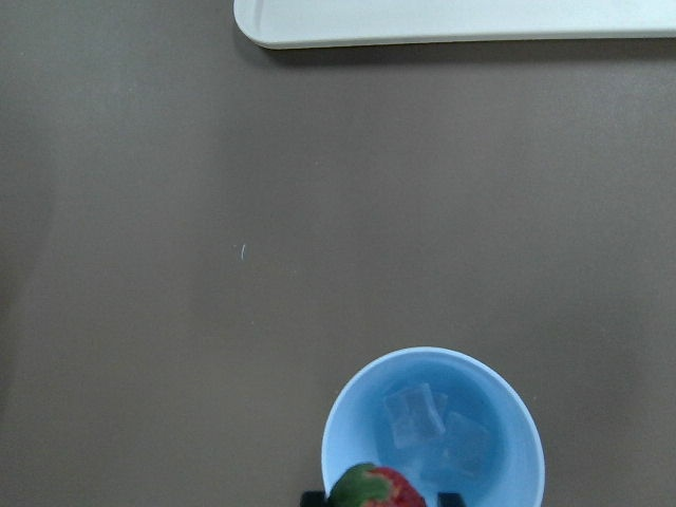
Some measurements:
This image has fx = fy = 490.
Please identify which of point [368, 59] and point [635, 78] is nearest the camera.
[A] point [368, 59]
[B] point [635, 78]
B
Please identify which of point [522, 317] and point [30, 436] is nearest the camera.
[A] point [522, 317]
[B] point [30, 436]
A
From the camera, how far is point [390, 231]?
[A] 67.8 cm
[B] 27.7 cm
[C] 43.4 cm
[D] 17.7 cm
B
